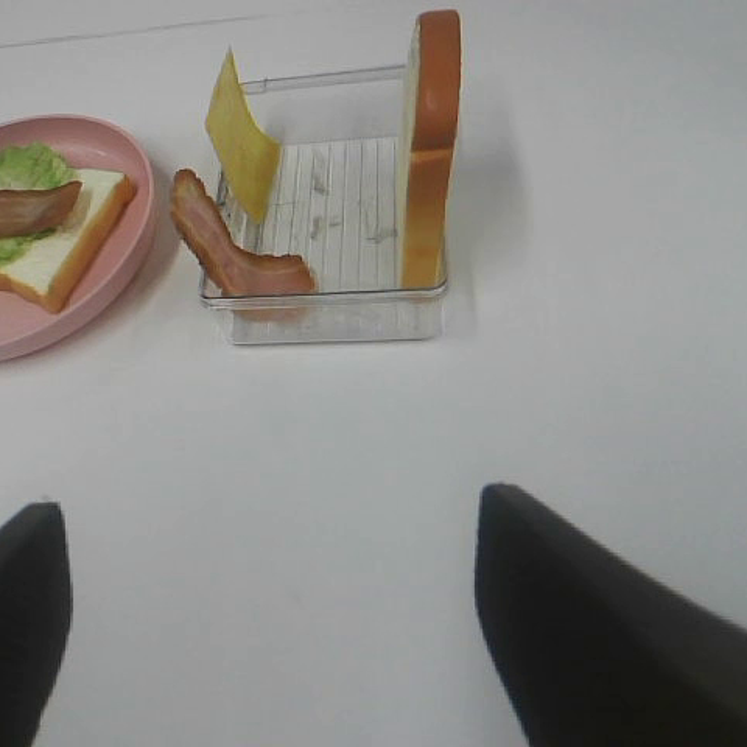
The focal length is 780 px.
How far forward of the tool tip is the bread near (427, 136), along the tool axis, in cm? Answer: 27.1
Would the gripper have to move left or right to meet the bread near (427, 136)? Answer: right
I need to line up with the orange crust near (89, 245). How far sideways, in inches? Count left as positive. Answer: 4.0
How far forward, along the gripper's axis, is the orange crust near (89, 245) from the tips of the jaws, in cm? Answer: 39.4
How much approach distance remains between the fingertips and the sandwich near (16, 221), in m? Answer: 0.400
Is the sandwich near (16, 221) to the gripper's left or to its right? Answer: left
